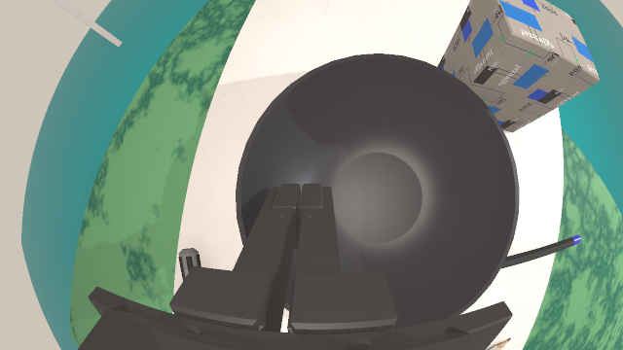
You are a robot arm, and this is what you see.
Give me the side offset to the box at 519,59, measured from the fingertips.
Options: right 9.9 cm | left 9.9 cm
right 9.9 cm
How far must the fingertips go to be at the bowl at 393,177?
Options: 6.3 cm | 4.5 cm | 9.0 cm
6.3 cm
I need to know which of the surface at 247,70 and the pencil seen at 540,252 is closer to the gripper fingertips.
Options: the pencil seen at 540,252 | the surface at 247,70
the surface at 247,70
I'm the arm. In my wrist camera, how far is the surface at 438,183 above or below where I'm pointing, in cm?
up 0.6 cm
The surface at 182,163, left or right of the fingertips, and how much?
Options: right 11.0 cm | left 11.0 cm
left 11.0 cm
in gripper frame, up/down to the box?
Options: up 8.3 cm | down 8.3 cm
up 8.3 cm
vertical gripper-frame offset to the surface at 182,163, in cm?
up 0.5 cm
